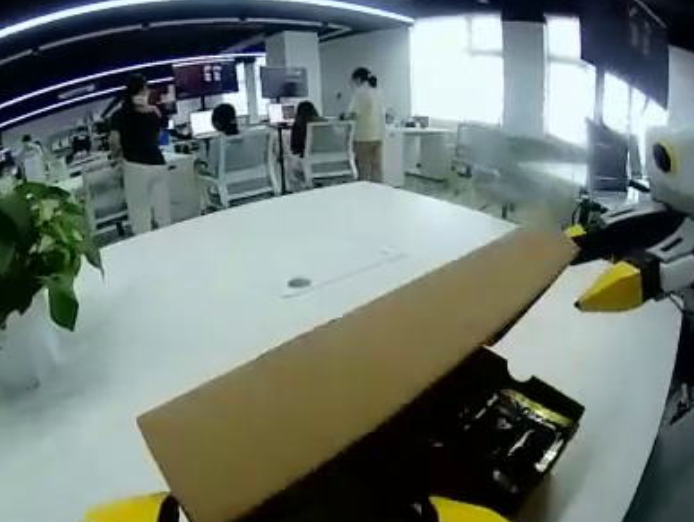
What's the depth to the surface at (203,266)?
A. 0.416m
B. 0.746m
B
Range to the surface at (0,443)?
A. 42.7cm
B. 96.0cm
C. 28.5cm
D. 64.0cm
C
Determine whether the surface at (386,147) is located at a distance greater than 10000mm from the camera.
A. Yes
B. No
B
